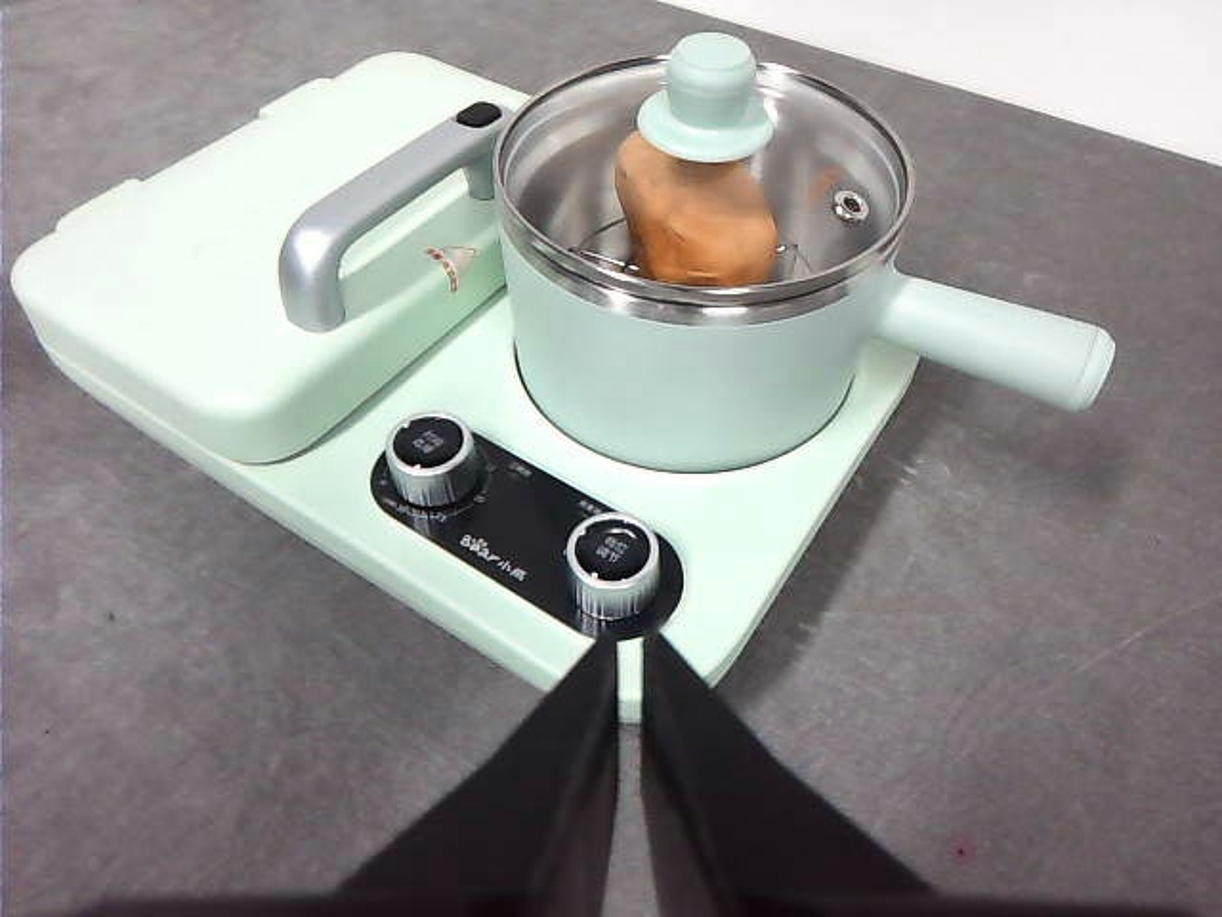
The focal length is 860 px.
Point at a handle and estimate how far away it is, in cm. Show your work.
Position in the image: (993, 341)
Endpoints: (981, 377), (1008, 302)
Apparent span = √((1008 - 981)² + (377 - 302)²) = 80 px
Physical span ≈ 2.9 cm
Distance = focal length · physical span / apparent span = 860 · 2.9 / 80 = 31.2 cm
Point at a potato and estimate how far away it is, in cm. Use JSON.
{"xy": [695, 213], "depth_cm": 32.7}
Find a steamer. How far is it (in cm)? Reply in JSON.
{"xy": [669, 373], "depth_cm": 30.6}
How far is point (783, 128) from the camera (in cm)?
36.3
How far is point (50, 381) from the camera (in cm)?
45.3
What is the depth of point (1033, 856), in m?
0.31
